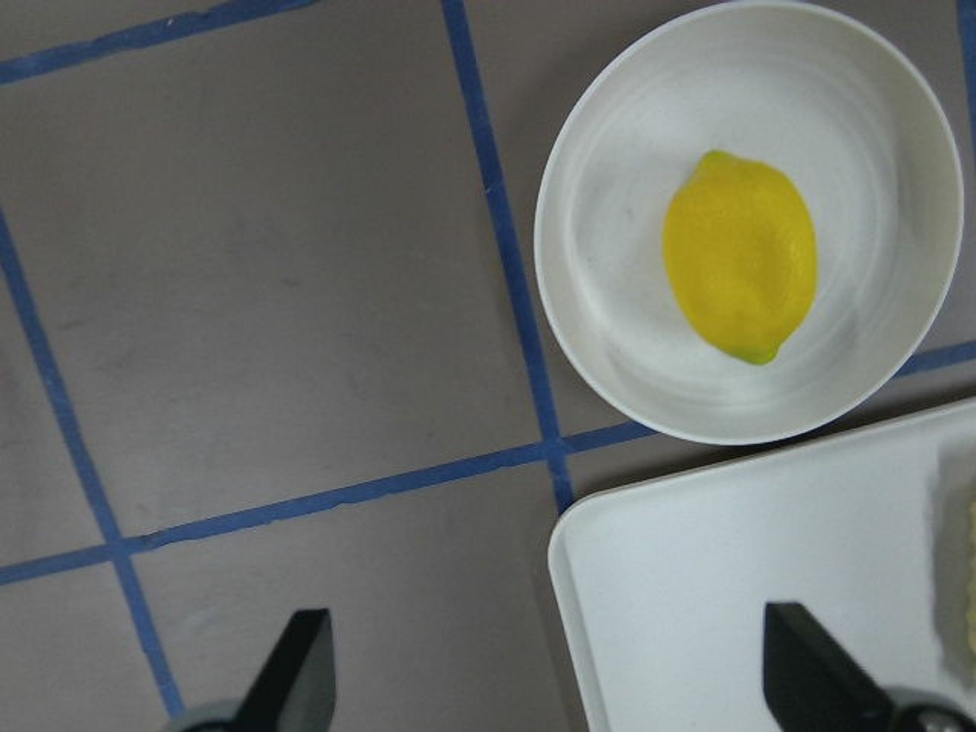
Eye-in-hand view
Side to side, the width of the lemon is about 69 mm.
